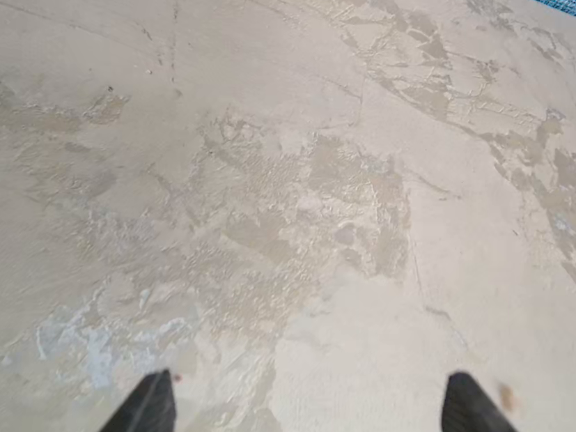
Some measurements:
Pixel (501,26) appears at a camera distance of 42 centimetres.
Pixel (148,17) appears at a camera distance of 29 centimetres.
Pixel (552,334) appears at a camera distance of 32 centimetres.
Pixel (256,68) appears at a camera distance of 31 centimetres.
